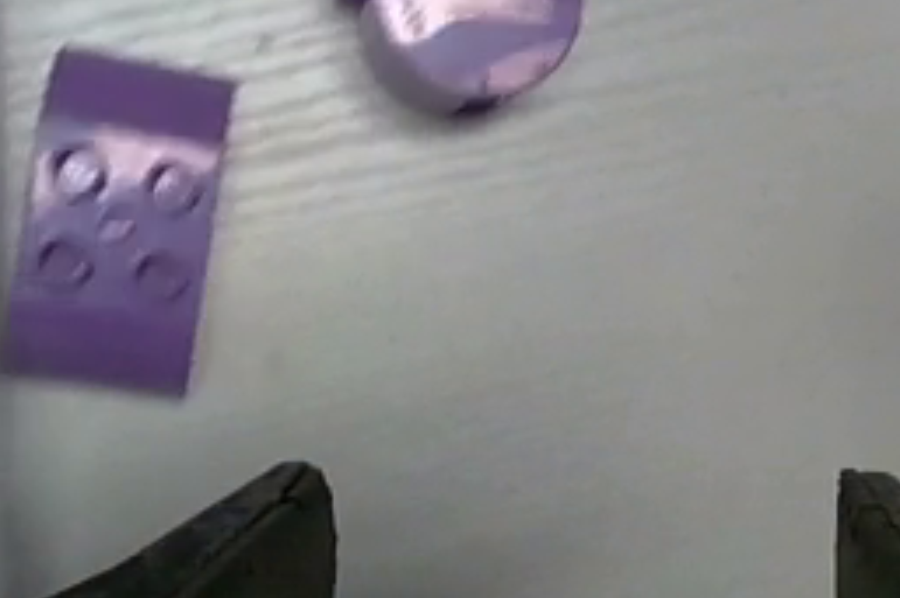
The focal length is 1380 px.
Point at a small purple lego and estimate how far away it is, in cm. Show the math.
Position in the image: (131, 138)
Opposite edges: (93, 382), (142, 64)
Apparent size = sqrt((142 - 93)**2 + (382 - 64)**2) = 322 px
True size ~ 5.8 cm
Distance = focal length * true size / apparent size = 1380 * 5.8 / 322 = 24.9 cm
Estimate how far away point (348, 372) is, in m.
0.274
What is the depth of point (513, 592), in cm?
28.6
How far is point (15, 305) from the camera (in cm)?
23.9
